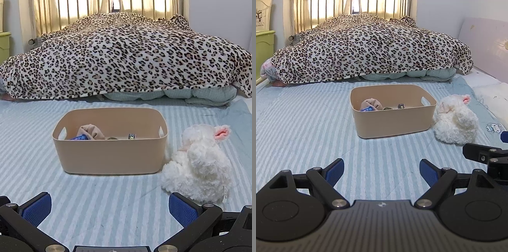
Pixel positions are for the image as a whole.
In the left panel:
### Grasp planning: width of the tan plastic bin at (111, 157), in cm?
27.5 cm

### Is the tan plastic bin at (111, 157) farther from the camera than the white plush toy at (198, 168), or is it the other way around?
the tan plastic bin

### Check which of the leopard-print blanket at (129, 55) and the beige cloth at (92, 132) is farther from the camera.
the leopard-print blanket

